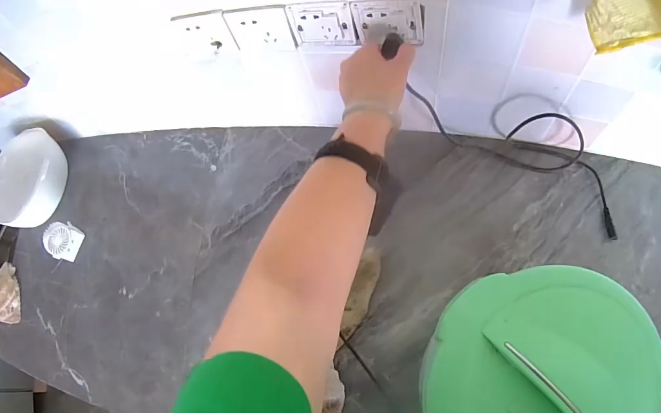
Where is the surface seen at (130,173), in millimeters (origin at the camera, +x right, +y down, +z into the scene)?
(-461, -86, 826)

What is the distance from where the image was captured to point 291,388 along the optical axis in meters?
0.211

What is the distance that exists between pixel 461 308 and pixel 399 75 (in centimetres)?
26.0

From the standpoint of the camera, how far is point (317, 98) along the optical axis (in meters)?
0.676

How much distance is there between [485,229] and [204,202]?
1.713 feet

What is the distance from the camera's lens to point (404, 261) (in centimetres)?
63.4

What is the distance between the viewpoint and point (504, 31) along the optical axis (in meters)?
0.433

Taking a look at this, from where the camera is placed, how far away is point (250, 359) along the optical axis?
0.221m

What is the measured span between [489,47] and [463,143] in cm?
23.2

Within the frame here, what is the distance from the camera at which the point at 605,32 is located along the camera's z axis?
1.040ft

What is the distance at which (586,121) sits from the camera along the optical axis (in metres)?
0.559

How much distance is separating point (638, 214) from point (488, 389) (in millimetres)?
546

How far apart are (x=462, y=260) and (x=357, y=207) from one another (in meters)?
0.339

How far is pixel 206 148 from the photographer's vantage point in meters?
0.802

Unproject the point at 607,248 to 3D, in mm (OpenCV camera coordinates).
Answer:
(489, 65, 578)

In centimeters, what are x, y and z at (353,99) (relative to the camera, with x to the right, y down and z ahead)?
(2.2, -12.0, 43.6)

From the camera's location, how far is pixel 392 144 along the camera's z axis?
0.688 meters

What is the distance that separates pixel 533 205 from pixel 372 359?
383 millimetres
